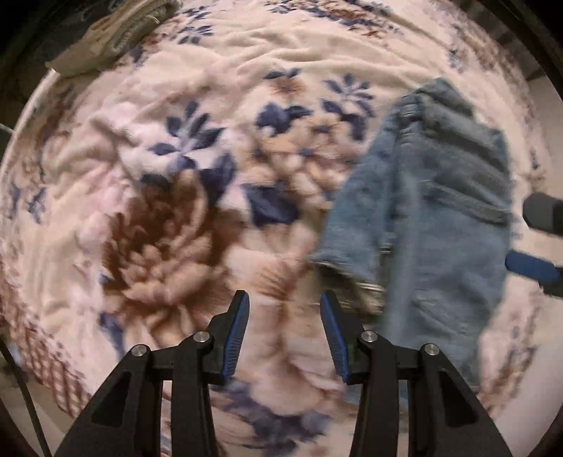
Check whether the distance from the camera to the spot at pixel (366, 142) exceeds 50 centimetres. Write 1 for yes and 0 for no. 0
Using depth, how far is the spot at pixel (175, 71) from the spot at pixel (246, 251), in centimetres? 26.3 centimetres or so.
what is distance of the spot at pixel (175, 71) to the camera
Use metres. Depth: 0.198 metres.
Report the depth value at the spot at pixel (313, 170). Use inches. 7.7 inches or so.
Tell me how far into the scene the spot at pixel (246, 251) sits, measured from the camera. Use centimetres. Approximately 19.0 centimetres.
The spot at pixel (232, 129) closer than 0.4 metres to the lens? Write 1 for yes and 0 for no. 1
